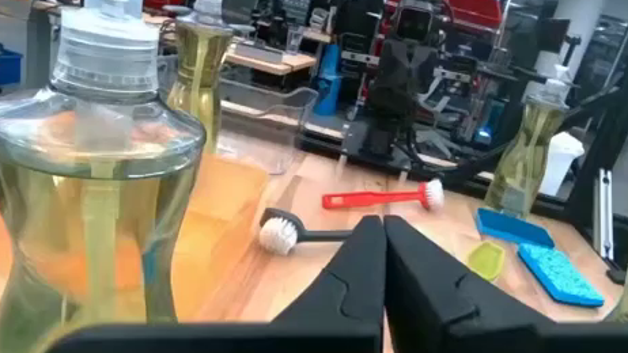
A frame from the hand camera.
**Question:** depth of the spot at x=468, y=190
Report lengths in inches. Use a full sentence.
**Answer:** From the look of it, the spot at x=468, y=190 is 29.5 inches from the camera.

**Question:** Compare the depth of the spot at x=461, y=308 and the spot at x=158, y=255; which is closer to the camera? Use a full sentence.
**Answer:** Comparing the spot at x=461, y=308 with the spot at x=158, y=255, the nearer to the camera is the spot at x=461, y=308.

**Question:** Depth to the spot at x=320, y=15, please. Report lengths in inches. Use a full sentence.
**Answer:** From the viewpoint of this photo, the spot at x=320, y=15 is 184.3 inches away.

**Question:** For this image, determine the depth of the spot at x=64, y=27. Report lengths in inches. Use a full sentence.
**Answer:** The spot at x=64, y=27 sits 5.0 inches from the camera.

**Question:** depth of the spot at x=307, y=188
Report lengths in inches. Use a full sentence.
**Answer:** The range from the camera to the spot at x=307, y=188 is 24.7 inches.

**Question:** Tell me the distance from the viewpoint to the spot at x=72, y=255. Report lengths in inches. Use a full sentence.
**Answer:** The photo places the spot at x=72, y=255 at a depth of 5.7 inches.

